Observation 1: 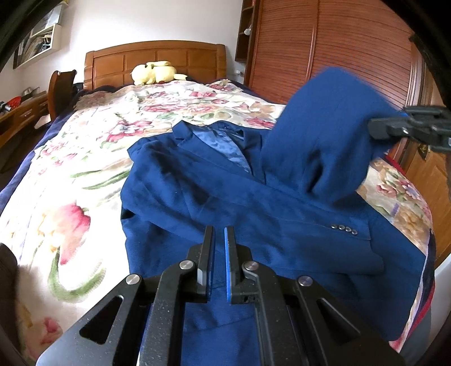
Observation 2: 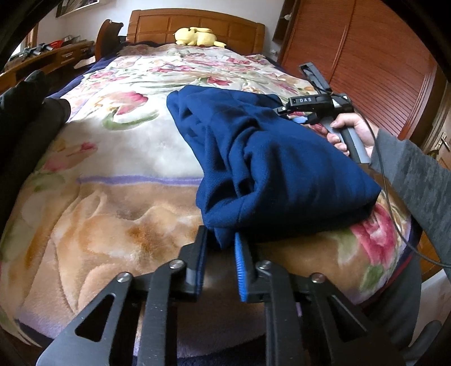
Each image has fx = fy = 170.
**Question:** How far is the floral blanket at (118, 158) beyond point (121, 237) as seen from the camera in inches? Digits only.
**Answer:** 3.0

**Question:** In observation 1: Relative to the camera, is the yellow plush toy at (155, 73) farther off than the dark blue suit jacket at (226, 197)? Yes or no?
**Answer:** yes

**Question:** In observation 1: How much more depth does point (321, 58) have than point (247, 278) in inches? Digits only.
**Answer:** 23.7

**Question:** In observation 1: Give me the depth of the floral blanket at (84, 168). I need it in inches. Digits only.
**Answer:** 11.9

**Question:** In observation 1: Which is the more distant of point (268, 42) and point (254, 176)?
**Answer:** point (268, 42)

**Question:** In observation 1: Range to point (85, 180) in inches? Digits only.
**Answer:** 10.7

